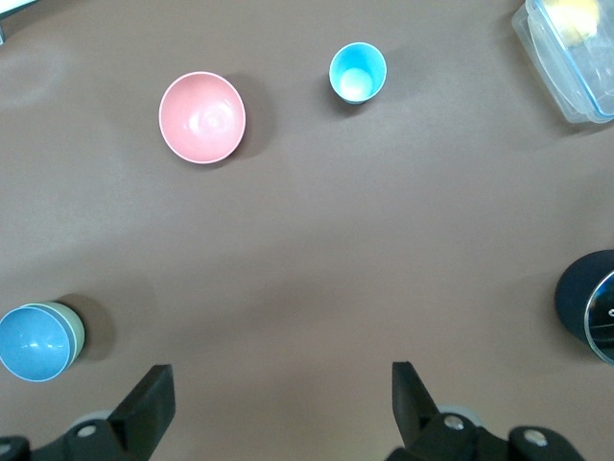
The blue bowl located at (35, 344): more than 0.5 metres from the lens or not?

Yes

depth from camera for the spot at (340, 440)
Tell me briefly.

The distance from the camera to the spot at (340, 440) is 0.681 metres.

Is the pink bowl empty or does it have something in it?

The pink bowl is empty.

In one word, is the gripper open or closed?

Open

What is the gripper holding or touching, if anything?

Nothing

